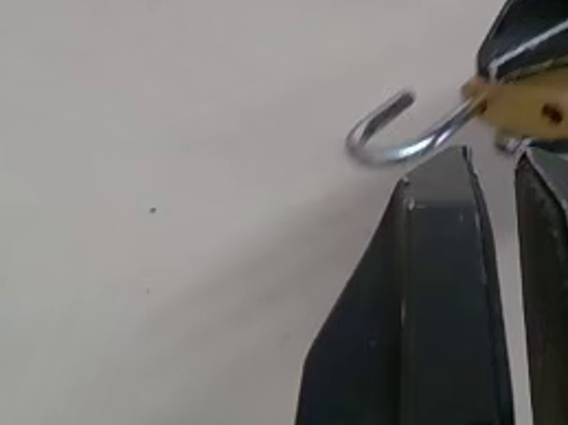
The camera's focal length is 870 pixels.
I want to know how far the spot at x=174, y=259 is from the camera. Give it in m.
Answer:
About 0.245 meters.
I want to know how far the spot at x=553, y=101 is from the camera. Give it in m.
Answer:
About 0.140 meters.
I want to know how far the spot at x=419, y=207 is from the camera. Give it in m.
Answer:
About 0.079 meters.
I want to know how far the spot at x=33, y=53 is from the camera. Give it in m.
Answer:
About 0.281 meters.
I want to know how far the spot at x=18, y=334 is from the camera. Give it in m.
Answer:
About 0.223 meters.
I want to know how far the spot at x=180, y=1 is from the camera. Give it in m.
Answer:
About 0.311 meters.
